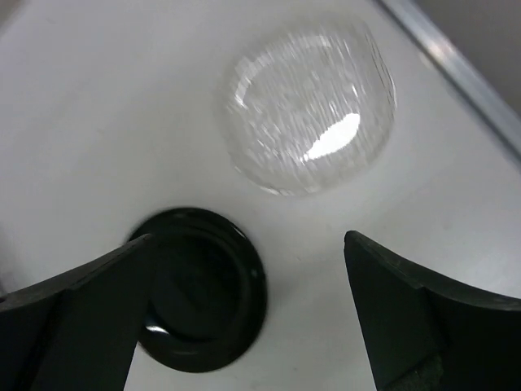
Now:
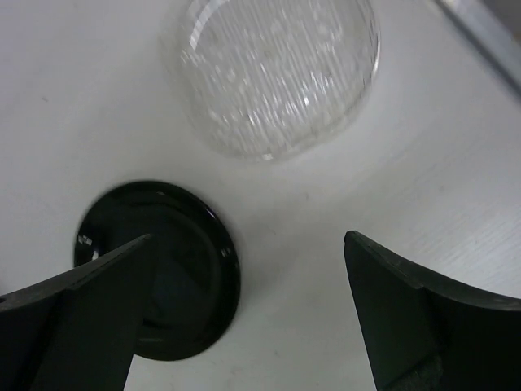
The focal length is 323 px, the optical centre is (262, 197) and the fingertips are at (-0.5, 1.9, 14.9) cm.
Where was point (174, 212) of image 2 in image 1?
[211, 235]
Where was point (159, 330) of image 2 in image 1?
[195, 343]
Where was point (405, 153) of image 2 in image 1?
[416, 196]
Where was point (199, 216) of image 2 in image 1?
[232, 239]
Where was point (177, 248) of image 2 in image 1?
[211, 267]
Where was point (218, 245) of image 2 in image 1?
[248, 265]
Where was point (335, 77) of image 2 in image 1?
[357, 130]
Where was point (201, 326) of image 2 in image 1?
[229, 340]
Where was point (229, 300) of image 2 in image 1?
[256, 317]
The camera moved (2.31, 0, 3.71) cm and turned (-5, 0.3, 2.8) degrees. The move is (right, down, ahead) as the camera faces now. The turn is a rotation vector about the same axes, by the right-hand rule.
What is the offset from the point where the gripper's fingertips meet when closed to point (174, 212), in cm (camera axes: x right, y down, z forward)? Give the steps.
Match in image 1: (211, 235)
Lens distortion: small
Corrected for the turn = (211, 235) rotated by (5, -0.3, -2.8) degrees = (211, 209)
Parallax in x = 211 - 174 = 37 px
Pixels from centre = 211 - 262 = -51 px
Depth = (focal length * move right - pixels from centre * move ahead) / parallax = (323 * 2.31 - (-51) * 3.71) / 37 = (746.13 - (-189.21)) / 37 = 935.34 / 37 = 25.3 cm
Right of the camera = (x - centre x) * depth / focal length = (174 - 262) * 25.3 / 323 = -6.9 cm
Down from the camera = (y - centre y) * depth / focal length = (212 - 197) * 25.3 / 323 = 1.2 cm
From the fingertips = (right, down, depth) - fingertips = (-6.9, 1.2, 25.3) - (-0.5, 1.9, 14.9) = (-6.4, -0.7, 10.4) cm
Between the fingers? no
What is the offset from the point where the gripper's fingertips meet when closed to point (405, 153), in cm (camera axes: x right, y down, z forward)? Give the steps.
Match in image 1: (416, 196)
Lens distortion: small
Corrected for the turn = (416, 196) rotated by (5, -0.3, -2.8) degrees = (414, 160)
Parallax in x = 414 - 405 = 9 px, too small to triangulate
Depth by eye ~ 21.3 cm
Right of the camera ~ 9.6 cm
Down from the camera ~ -2.9 cm
From the fingertips = (right, down, depth) - fingertips = (9.6, -2.9, 21.3) - (-0.5, 1.9, 14.9) = (10.1, -4.8, 6.4) cm
Between the fingers? no
